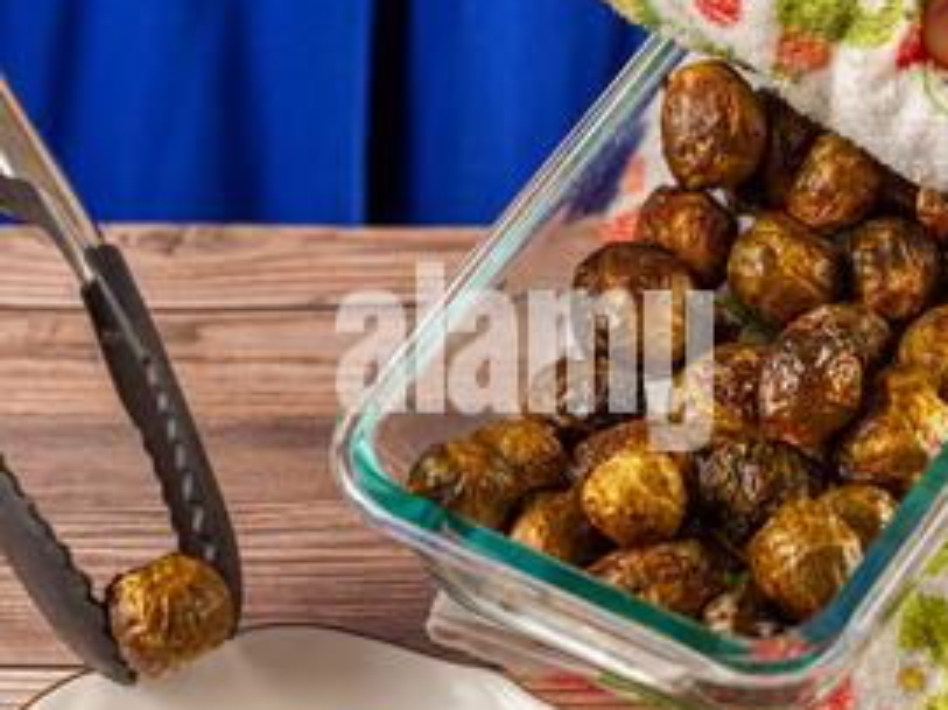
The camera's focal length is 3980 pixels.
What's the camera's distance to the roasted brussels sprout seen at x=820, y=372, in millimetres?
850 millimetres
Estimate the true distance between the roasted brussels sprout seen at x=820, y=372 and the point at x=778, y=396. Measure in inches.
0.4 inches
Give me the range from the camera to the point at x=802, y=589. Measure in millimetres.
804 millimetres
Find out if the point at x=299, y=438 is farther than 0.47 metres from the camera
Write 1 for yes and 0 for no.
1
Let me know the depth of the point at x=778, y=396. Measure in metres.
0.849 metres
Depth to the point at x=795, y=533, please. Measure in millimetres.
811 millimetres
